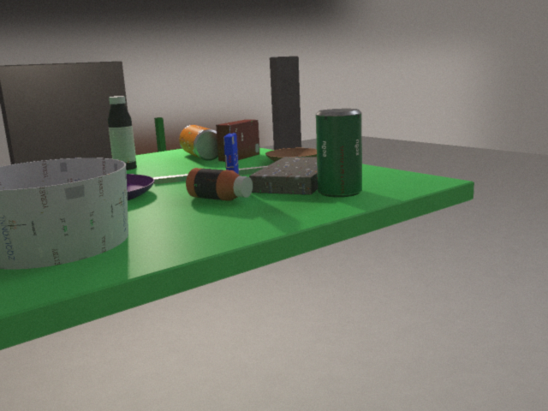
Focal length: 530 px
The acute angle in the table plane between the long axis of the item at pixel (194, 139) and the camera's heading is 24°.
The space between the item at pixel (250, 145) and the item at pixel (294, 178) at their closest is 16.1 cm.
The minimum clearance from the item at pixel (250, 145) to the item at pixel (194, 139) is 0.6 cm.
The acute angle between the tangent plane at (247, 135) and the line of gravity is 0°.
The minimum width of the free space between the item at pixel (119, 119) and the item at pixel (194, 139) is 11.6 cm.
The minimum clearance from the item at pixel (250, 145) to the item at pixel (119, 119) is 16.7 cm.
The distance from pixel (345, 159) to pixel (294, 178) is 8.6 cm.
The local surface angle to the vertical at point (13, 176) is 4°.
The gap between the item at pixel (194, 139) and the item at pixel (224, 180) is 29.3 cm.
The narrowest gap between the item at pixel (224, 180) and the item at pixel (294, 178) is 2.9 cm.
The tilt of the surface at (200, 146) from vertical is 1°.
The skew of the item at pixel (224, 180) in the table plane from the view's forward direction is 59°.
